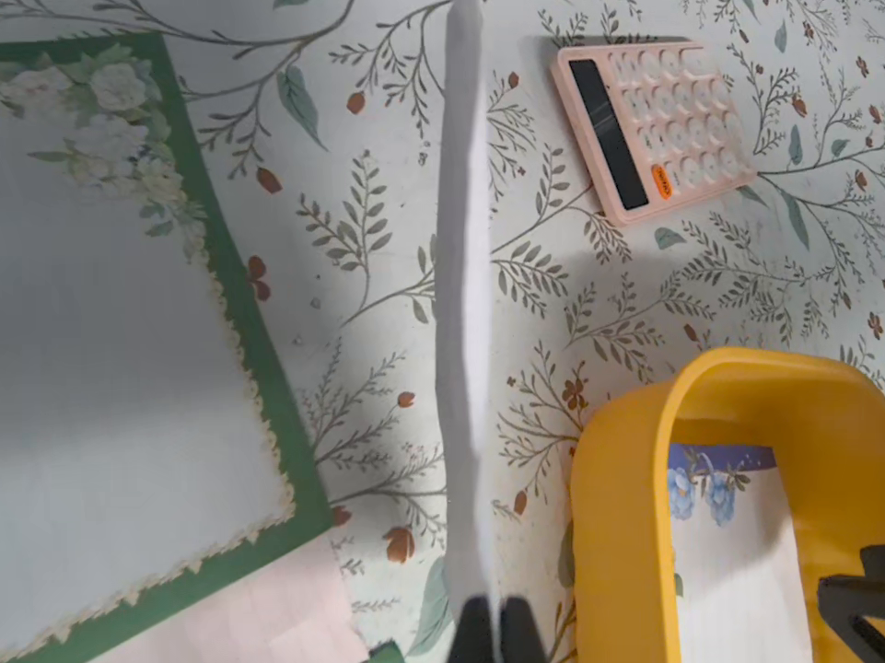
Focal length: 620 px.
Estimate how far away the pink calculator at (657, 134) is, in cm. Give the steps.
Real size ~ 8.4 cm
Opposite edges: (628, 44), (681, 206)
Size in the image = sqrt((681 - 628)**2 + (206 - 44)**2) = 170 px
Depth = focal length * real size / size in the image = 620 * 8.4 / 170 = 30.6 cm
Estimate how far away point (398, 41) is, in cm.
26.7
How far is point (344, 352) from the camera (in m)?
0.223
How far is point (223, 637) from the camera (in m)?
0.180
